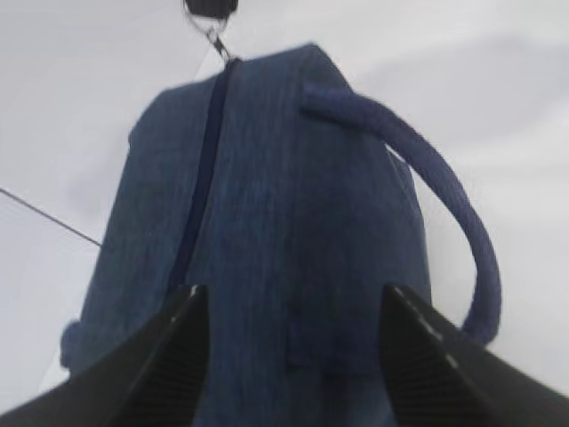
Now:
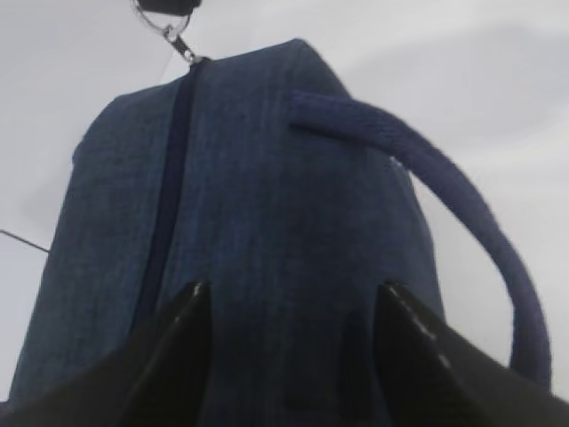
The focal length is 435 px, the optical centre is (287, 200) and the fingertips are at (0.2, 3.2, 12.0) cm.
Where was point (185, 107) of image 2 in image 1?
[220, 97]
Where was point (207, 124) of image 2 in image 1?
[237, 111]
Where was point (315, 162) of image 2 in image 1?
[319, 145]
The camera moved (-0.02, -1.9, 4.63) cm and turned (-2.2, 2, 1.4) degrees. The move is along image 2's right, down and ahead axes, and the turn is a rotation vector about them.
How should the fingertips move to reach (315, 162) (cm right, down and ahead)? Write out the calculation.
Same point in image 1: (319, 145)
Lens distortion: small
With the camera's turn undone = (319, 145) rotated by (2.2, -2, -1.4) degrees = (302, 127)
Shift in y = 127 - 162 = -35 px
Pixels from centre = 127 - 200 = -73 px
Depth = (focal length * move down - pixels from centre * move ahead) / shift = (435 * (-1.9) - (-73) * 4.63) / (-35) = (-826.5 - (-337.99)) / (-35) = -488.51 / (-35) = 14.0 cm
Right of the camera = (x - centre x) * depth / focal length = (315 - 287) * 14.0 / 435 = 0.9 cm
Down from the camera = (y - centre y) * depth / focal length = (162 - 200) * 14.0 / 435 = -1.2 cm
From the fingertips = (right, down, depth) - fingertips = (0.9, -1.2, 14.0) - (0.2, 3.2, 12.0) = (0.7, -4.4, 2.0) cm
If I closed now, would that point be between the fingertips? no
